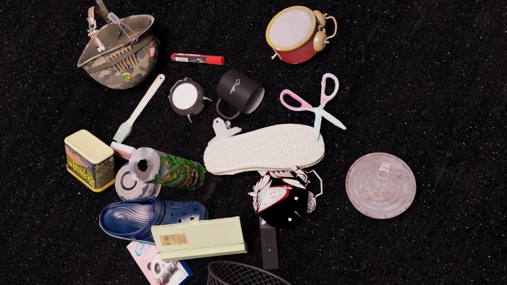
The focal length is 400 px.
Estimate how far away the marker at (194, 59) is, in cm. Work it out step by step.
Edge pixels: (170, 57), (224, 60)
Physical size across the view ≈ 14.0 cm
Size in the image = √((224 - 170)² + (60 - 57)²) = 54 px
Depth = focal length · physical size / size in the image = 400 · 14.0 / 54 = 103.7 cm
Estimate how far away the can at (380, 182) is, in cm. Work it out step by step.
Edge pixels: (345, 186), (416, 186)
Physical size across the view ≈ 14.3 cm
Size in the image = 416 - 345 = 71 px
Depth = focal length · physical size / size in the image = 400 · 14.3 / 71 = 80.6 cm
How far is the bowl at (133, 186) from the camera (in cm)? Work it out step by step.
Edge pixels: (118, 171), (157, 196)
Physical size across the view ≈ 11.5 cm
Size in the image = √((157 - 118)² + (196 - 171)²) = 46 px
Depth = focal length · physical size / size in the image = 400 · 11.5 / 46 = 100.0 cm
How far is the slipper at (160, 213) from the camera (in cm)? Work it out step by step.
Edge pixels: (102, 209), (207, 219)
Physical size across the view ≈ 23.9 cm
Size in the image = √((207 - 102)² + (219 - 209)²) = 105 px
Depth = focal length · physical size / size in the image = 400 · 23.9 / 105 = 91.0 cm
